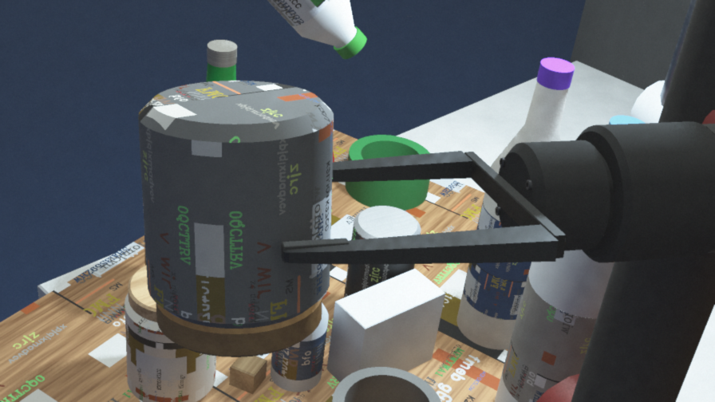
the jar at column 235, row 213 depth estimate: 0.38 meters
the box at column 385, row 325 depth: 0.83 meters
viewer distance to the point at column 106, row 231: 2.33 meters
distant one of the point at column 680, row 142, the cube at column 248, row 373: the cube at column 248, row 373
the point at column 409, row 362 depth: 0.89 meters
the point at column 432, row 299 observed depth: 0.86 meters
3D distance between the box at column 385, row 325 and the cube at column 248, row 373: 0.13 meters
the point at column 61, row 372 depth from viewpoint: 0.84 meters
